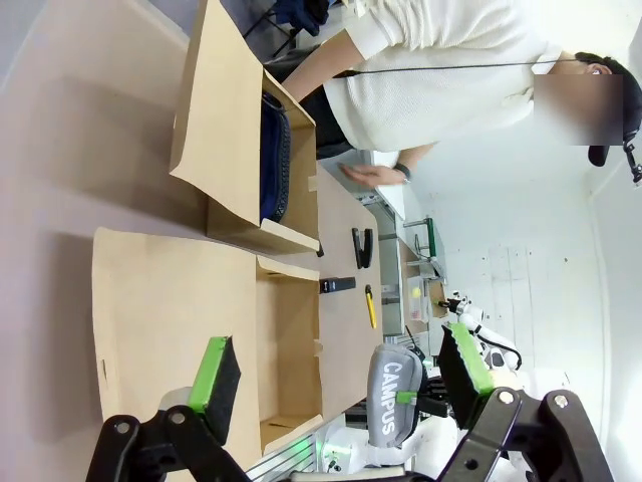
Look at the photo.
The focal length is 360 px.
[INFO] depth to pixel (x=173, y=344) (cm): 30.0
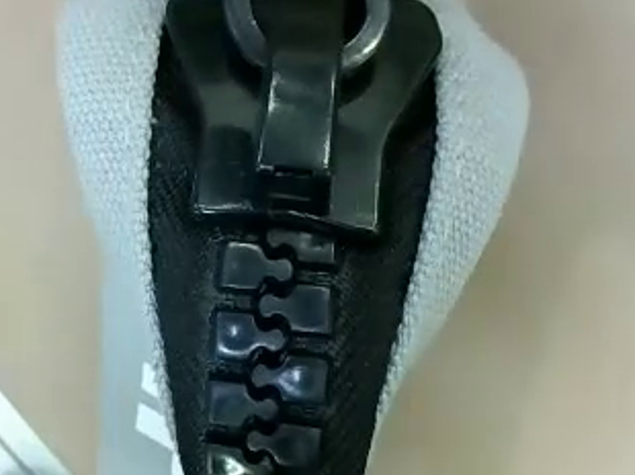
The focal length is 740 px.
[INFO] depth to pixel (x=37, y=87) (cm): 17.6
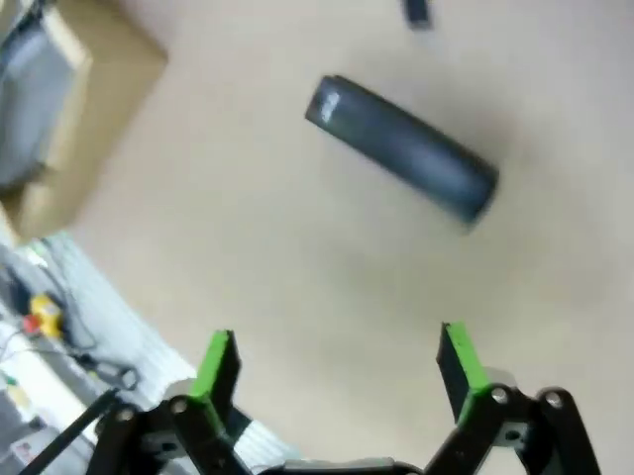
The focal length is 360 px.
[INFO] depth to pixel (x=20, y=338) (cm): 63.4
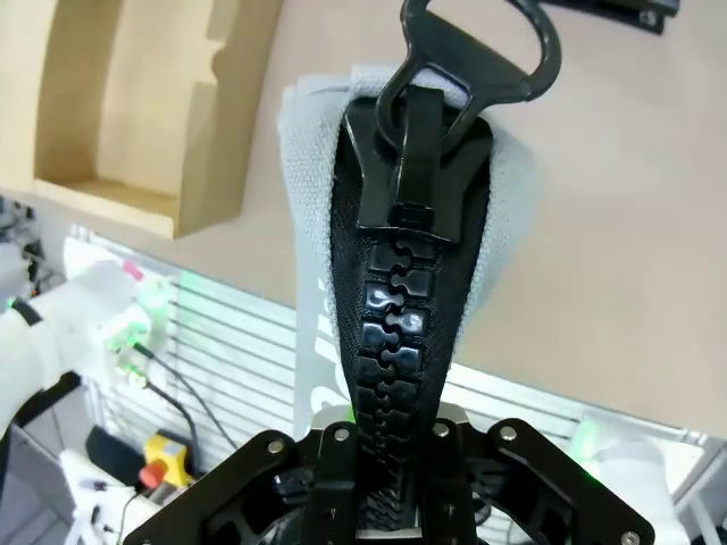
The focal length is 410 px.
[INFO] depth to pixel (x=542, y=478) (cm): 8.4
